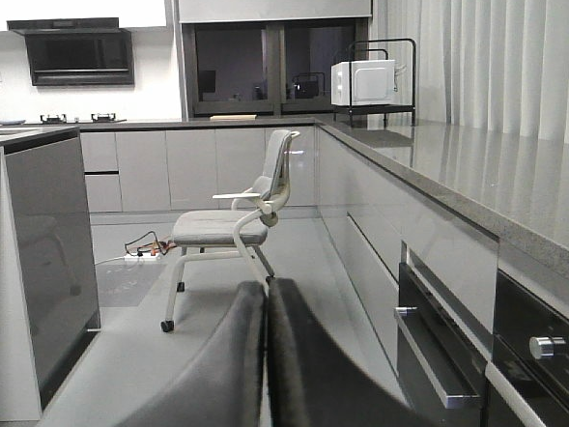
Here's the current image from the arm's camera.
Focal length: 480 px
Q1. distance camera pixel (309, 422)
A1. Around 6.7 centimetres

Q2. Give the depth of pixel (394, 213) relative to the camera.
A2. Around 142.6 centimetres

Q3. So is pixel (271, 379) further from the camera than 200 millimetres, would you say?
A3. No

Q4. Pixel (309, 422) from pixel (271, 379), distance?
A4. Around 3.3 centimetres

